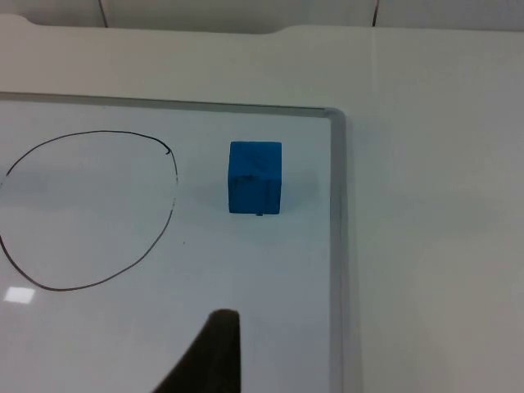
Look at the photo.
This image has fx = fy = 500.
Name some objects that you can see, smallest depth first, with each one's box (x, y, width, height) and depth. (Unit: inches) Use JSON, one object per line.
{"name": "blue cube", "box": [228, 142, 54, 73], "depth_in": 17.8}
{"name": "whiteboard", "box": [0, 101, 332, 292], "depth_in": 19.3}

